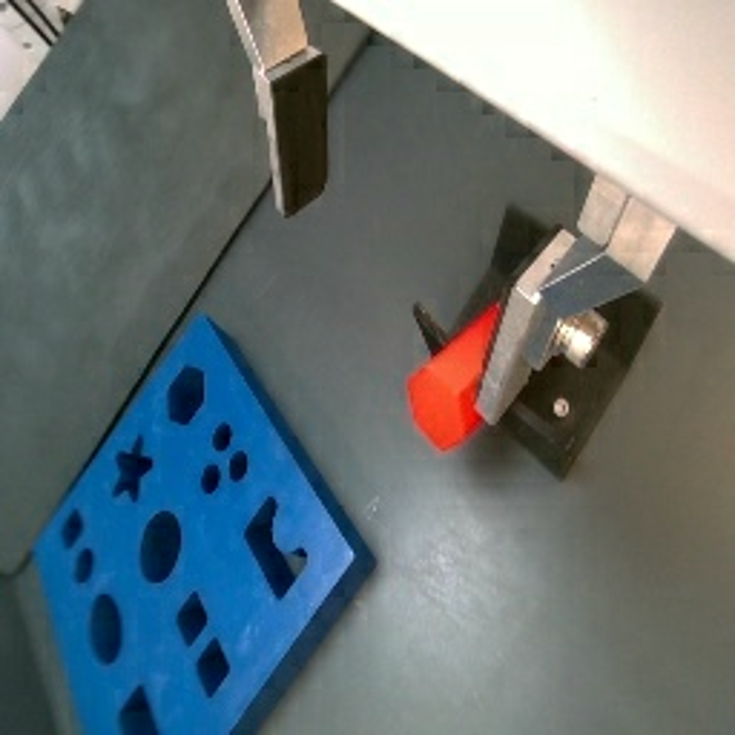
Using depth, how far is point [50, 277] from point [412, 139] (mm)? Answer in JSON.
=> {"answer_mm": 375}
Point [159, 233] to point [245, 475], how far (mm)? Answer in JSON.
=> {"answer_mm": 237}
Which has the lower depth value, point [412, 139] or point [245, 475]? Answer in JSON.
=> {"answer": "point [245, 475]"}
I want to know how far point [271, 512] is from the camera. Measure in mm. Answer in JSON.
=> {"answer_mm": 354}
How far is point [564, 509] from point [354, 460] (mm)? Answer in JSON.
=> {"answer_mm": 162}
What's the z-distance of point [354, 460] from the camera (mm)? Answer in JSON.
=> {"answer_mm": 378}
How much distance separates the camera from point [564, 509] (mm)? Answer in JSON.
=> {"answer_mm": 312}
